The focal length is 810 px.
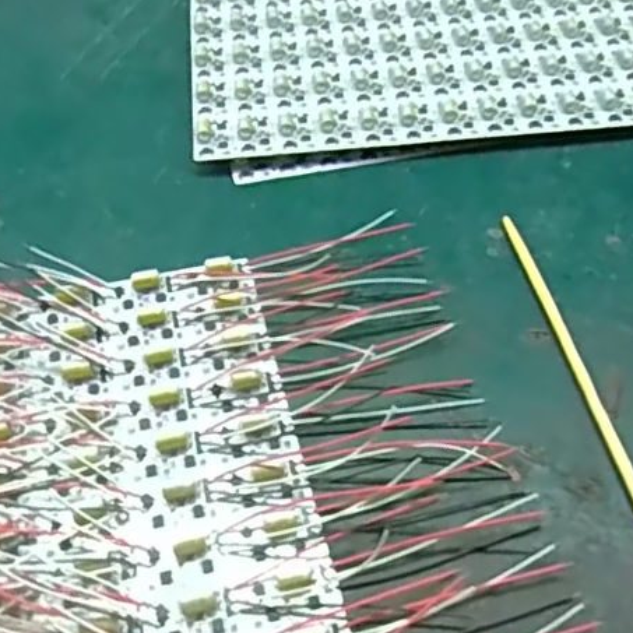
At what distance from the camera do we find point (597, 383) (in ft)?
1.153

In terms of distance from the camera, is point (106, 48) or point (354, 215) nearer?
point (354, 215)

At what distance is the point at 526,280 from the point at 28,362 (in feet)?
0.762

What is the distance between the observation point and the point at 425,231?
410mm

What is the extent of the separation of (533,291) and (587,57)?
18.7 cm

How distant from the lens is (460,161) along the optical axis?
0.445 meters

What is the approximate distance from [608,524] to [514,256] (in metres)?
0.142

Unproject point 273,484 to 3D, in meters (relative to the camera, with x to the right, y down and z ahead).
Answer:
(-0.017, 0.066, 0.320)

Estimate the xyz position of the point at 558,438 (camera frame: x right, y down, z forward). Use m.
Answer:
(0.099, 0.050, 0.335)

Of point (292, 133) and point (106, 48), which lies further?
point (106, 48)

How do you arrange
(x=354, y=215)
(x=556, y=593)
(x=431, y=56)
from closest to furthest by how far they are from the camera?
(x=556, y=593) < (x=354, y=215) < (x=431, y=56)

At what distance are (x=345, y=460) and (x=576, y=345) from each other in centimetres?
11.9

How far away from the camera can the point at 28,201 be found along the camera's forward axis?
0.434 meters

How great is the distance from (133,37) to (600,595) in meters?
0.430

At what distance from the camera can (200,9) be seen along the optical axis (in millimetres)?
530

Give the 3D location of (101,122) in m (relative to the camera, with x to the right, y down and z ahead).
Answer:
(-0.126, -0.114, 0.477)

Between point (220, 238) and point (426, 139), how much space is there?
128 mm

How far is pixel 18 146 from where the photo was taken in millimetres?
465

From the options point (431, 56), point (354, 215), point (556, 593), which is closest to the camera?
point (556, 593)

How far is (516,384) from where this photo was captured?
352mm

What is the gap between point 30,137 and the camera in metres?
0.470

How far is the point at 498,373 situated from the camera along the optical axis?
1.167ft

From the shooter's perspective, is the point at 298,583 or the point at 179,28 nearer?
the point at 298,583
